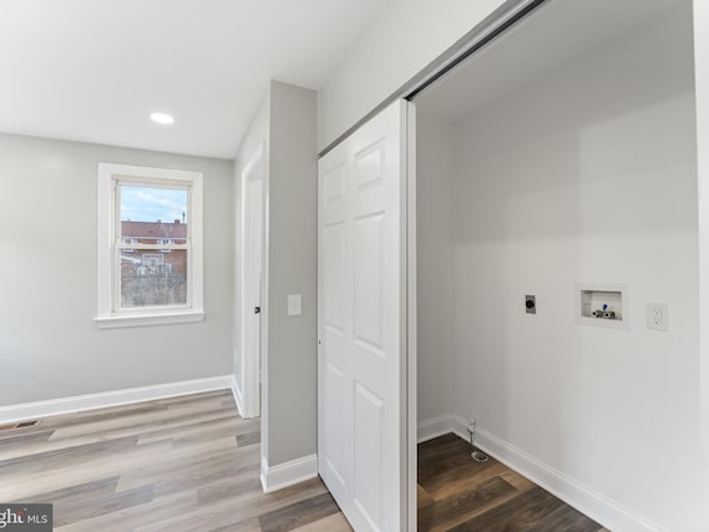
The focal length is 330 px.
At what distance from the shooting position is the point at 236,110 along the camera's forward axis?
244cm

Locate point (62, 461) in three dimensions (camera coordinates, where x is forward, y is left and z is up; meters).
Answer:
(2.35, 2.01, -1.35)

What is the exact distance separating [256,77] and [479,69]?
4.36 ft

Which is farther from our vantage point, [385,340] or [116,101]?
[116,101]

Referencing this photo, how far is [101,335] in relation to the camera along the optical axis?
3187mm

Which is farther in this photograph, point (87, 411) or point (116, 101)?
point (87, 411)

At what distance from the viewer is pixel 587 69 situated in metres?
1.74

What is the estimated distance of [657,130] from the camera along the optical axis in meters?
1.49

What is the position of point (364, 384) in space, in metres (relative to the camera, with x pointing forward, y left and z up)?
(1.55, -0.05, -0.56)

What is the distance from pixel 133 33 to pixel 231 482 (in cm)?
254

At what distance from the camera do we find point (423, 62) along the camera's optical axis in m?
1.19

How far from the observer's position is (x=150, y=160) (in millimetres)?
3314

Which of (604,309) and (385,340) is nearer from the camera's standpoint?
(385,340)

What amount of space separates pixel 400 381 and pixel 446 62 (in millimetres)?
1175

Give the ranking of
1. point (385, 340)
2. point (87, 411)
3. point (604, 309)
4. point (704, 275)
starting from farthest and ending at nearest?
point (87, 411) → point (604, 309) → point (385, 340) → point (704, 275)

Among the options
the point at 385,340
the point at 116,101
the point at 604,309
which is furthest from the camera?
the point at 116,101

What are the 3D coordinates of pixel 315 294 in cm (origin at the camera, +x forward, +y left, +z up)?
(210, 24, -18)

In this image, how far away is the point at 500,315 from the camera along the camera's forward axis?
227 cm

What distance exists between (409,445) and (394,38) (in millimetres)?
1678

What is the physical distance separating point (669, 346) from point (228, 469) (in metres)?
2.59

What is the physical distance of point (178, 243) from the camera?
3.50 m

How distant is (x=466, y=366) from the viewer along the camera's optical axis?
2505 mm

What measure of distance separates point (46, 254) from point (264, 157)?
2.44m
